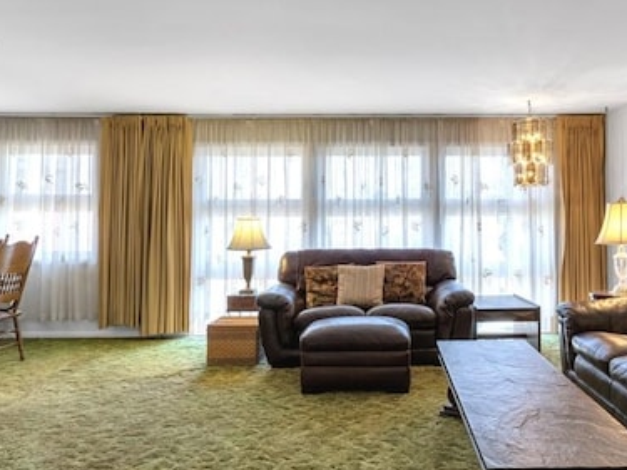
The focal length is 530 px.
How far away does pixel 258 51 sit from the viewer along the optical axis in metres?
3.52

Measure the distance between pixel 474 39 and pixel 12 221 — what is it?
499cm

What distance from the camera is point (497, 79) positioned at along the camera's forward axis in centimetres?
400

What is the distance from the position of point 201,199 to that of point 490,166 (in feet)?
9.95

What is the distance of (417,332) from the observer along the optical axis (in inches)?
169

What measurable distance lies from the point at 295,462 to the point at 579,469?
1532mm

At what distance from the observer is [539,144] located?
3991mm

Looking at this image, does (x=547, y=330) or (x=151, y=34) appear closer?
(x=151, y=34)

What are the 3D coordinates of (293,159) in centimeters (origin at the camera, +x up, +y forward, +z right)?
(78, 557, -18)

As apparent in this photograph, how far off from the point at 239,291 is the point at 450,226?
2.20 metres

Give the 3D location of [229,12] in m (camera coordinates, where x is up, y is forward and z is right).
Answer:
(1.19, 2.89, -0.43)

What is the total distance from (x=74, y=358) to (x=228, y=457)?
2.75 metres

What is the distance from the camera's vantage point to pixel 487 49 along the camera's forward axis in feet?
10.9

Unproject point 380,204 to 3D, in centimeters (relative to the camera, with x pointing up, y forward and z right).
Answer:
(31, 544, 71)

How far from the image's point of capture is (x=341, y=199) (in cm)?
550

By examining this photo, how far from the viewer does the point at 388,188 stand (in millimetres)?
5450

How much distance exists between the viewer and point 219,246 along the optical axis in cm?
572

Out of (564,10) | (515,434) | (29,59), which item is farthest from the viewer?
(29,59)

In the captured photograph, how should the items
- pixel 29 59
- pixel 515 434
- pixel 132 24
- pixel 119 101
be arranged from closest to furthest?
pixel 515 434, pixel 132 24, pixel 29 59, pixel 119 101

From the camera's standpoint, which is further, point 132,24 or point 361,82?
point 361,82

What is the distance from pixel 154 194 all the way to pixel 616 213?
4.34 metres

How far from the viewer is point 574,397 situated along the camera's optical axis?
2.16 m

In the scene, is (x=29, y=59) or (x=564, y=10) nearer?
(x=564, y=10)
